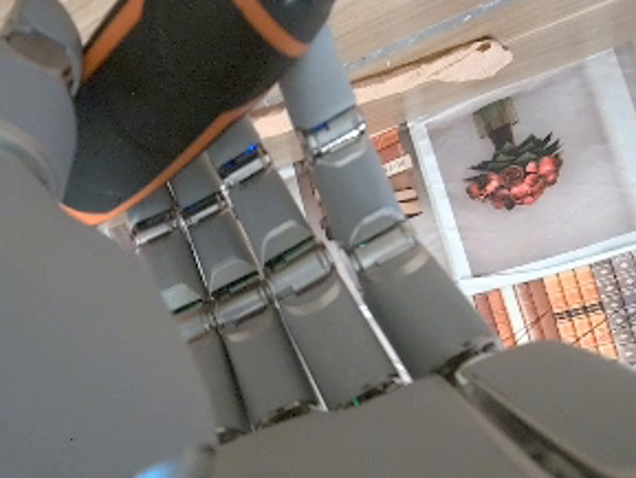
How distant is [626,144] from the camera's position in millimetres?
591

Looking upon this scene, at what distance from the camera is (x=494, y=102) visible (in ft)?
2.05

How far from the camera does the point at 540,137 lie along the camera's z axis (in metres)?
0.61

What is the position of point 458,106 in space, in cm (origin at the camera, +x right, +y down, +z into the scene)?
(15.4, -13.7, 63.2)

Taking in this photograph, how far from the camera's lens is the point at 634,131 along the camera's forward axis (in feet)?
1.93

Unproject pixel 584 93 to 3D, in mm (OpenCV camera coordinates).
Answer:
(269, -136, 602)

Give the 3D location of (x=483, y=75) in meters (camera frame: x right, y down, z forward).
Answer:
(0.144, -0.135, 0.509)

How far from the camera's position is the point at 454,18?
0.37m

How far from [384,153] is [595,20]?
23.8 centimetres

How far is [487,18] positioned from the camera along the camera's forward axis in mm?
394

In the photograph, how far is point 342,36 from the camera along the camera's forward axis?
338mm

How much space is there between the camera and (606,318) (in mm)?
597

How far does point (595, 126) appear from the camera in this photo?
59.9cm
